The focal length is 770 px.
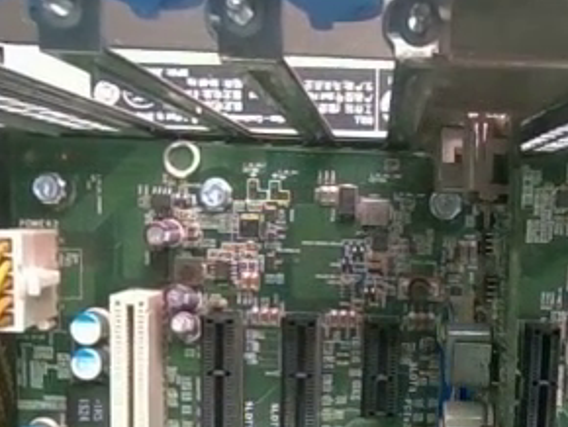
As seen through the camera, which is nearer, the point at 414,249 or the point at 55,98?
the point at 55,98

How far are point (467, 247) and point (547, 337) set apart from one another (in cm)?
3.1

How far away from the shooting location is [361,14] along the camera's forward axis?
0.280ft

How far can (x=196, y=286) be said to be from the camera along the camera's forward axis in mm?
203

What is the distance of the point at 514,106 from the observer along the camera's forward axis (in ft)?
0.411

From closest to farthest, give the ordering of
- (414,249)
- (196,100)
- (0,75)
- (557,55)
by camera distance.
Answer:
(557,55)
(0,75)
(196,100)
(414,249)

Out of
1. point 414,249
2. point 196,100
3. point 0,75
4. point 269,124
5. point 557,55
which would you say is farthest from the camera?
point 414,249

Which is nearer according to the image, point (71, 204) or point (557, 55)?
point (557, 55)

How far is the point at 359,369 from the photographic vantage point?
0.198 metres

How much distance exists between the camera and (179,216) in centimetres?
20.5

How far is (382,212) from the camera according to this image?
0.196 metres

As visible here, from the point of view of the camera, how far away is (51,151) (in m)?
0.208

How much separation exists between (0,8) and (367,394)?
129 millimetres

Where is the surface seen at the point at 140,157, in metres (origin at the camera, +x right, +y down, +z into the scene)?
(-0.035, -0.013, 0.205)

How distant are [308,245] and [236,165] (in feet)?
0.089

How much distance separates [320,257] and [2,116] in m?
0.079

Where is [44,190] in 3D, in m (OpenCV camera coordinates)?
(-0.059, -0.005, 0.206)

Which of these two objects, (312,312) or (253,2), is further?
(312,312)

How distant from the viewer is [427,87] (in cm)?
11.0

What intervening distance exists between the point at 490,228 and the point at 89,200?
10.2cm

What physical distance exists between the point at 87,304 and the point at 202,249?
0.108 feet

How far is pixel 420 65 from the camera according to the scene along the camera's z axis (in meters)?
0.096

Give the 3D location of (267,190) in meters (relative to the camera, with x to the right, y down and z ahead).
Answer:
(-0.004, -0.005, 0.202)
